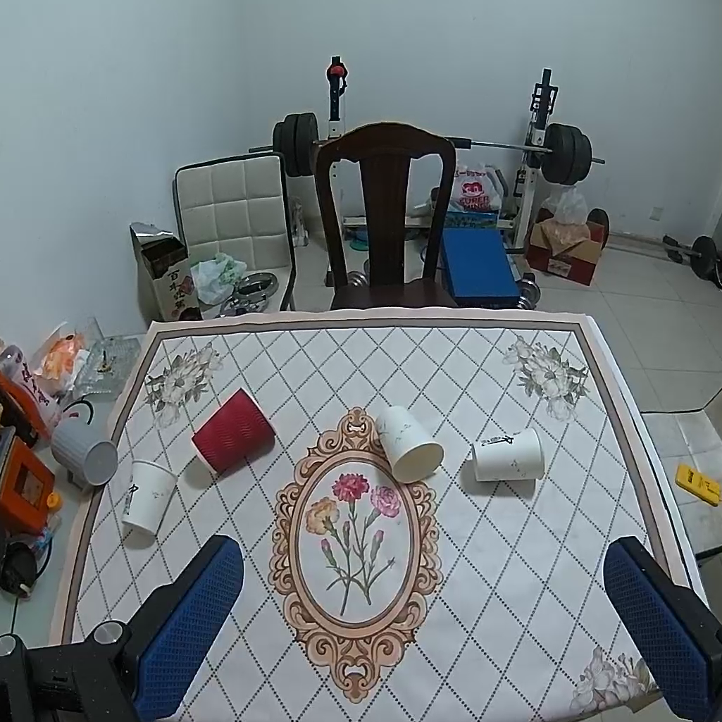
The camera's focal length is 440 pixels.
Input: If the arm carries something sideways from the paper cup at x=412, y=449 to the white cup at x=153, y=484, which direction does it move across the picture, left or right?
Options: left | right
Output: left
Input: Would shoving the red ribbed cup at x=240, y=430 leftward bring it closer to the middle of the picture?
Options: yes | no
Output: no
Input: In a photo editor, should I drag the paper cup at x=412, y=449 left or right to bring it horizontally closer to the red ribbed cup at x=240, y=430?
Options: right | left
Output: left
